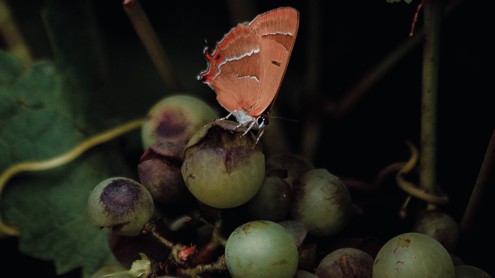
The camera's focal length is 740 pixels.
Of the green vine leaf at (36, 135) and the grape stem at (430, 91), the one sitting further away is the green vine leaf.
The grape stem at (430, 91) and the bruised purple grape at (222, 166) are 4 centimeters apart.
